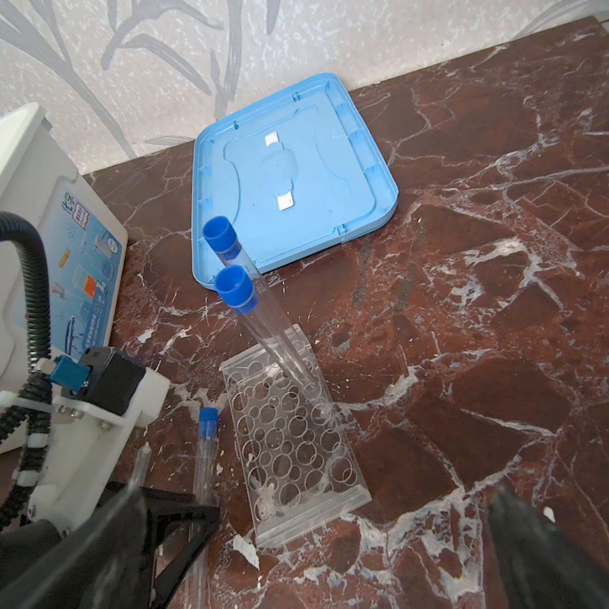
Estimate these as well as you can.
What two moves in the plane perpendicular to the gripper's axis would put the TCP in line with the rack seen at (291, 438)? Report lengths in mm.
Left: 15 millimeters / down: 127 millimeters
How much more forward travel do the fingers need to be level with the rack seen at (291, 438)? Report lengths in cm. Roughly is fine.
14 centimeters
